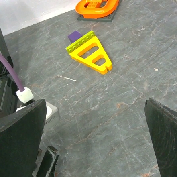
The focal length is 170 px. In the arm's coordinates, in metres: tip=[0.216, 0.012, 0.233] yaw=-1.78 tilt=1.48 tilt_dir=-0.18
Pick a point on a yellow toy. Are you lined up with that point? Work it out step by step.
Yellow toy: at (90, 54)
Spot straight below the gripper: (127, 155)
Gap right in the picture ≈ -0.080 m
Gap up in the picture ≈ 0.274 m
Picture right, in the arm's axes = (cos(yaw), sin(yaw)) = (cos(-1.78), sin(-1.78)) = (-0.208, -0.978)
Picture up, in the arm's axes = (-sin(yaw), cos(yaw)) = (0.978, -0.208)
Move = gap right · picture right + gap up · picture up = -0.080 · (-0.208, -0.978) + 0.274 · (0.978, -0.208) = (0.285, 0.021) m
Target = tip + move = (0.216, 0.012) + (0.285, 0.021) = (0.501, 0.033) m
Length of the move = √(0.285² + 0.021²) = 0.286 m
Lined up (within 0.02 m)? 0.286 ≥ 0.02, so no
